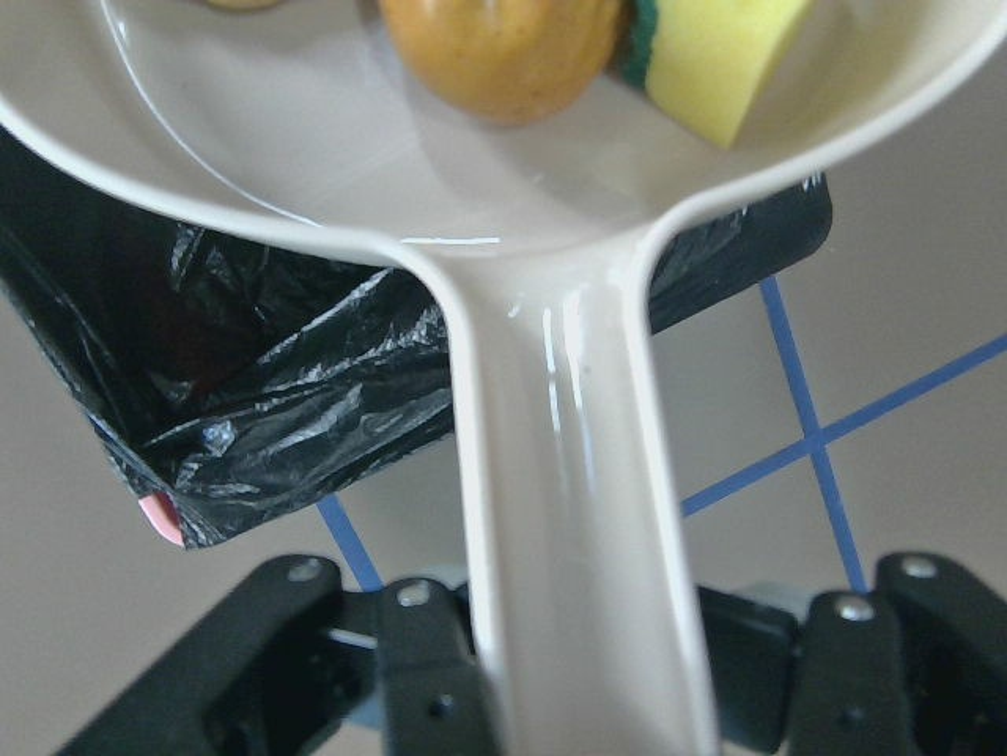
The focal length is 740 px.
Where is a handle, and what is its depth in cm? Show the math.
Position in the image: (586, 615)
Edge pixels: (466, 519), (672, 493)
Span in the image = sqrt((672 - 466)^2 + (519 - 493)^2) = 208 px
Physical span ≈ 3.3 cm
Depth = focal length * physical span / span in the image = 740 * 3.3 / 208 = 11.7 cm
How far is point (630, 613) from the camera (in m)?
0.114
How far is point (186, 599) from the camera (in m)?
0.343
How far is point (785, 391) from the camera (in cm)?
40.2
